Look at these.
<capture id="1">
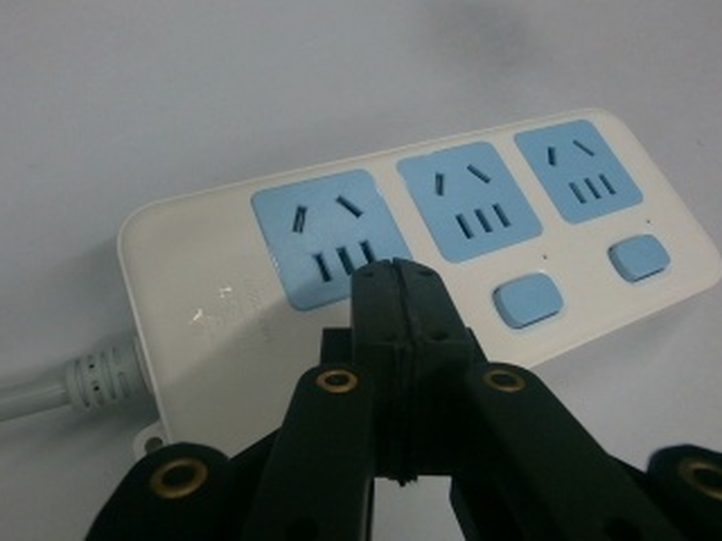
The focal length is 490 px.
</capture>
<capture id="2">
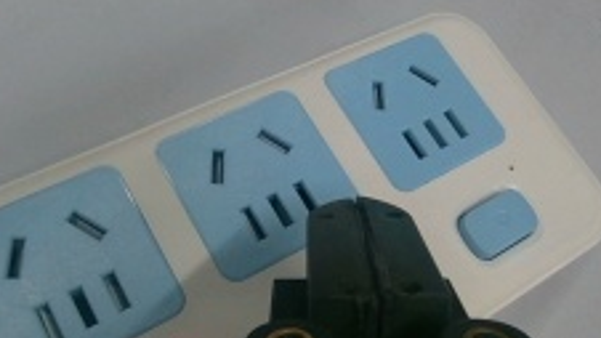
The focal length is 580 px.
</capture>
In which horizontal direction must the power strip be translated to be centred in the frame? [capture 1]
left
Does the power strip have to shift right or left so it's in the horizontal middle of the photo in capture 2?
right
